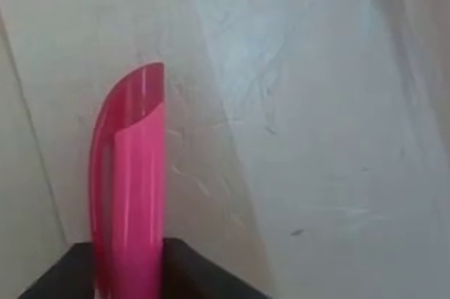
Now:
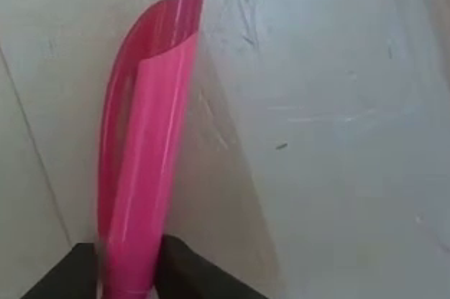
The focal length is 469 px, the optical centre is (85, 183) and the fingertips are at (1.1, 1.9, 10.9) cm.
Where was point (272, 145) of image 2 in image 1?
[288, 231]
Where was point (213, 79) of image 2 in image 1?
[233, 162]
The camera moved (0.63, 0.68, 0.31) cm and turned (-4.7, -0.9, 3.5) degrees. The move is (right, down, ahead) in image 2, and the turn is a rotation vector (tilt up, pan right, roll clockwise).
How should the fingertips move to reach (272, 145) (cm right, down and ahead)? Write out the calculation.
Match in image 1: (288, 231)
Lens distortion: small
With the camera's turn undone = (288, 231) rotated by (4.7, 0.9, -3.5) degrees = (297, 180)
Disparity in y = 180 - 145 = 35 px
Pixels from centre = 180 - 183 = -3 px
Depth = (focal length * move down - pixels from centre * move ahead) / disparity = (469 * 0.68 - (-3) * 0.31) / 35 = (318.92 - (-0.93)) / 35 = 319.85 / 35 = 9.1 cm
Right of the camera = (x - centre x) * depth / focal length = (272 - 85) * 9.1 / 469 = 3.6 cm
Down from the camera = (y - centre y) * depth / focal length = (145 - 183) * 9.1 / 469 = -0.7 cm
Offset = (right, down, depth) - fingertips = (3.6, -0.7, 9.1) - (1.1, 1.9, 10.9) = (2.5, -2.6, -1.8) cm
Between the fingers? no
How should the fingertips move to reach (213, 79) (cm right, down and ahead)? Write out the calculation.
Match in image 1: (233, 162)
Lens distortion: small
With the camera's turn undone = (233, 162) rotated by (4.7, 0.9, -3.5) degrees = (240, 114)
Disparity in y = 114 - 79 = 35 px
Pixels from centre = 114 - 183 = -69 px
Depth = (focal length * move down - pixels from centre * move ahead) / disparity = (469 * 0.68 - (-69) * 0.31) / 35 = (318.92 - (-21.39)) / 35 = 340.31 / 35 = 9.7 cm
Right of the camera = (x - centre x) * depth / focal length = (213 - 85) * 9.7 / 469 = 2.6 cm
Down from the camera = (y - centre y) * depth / focal length = (79 - 183) * 9.7 / 469 = -2.2 cm
Offset = (right, down, depth) - fingertips = (2.6, -2.2, 9.7) - (1.1, 1.9, 10.9) = (1.5, -4.1, -1.2) cm
Between the fingers? no
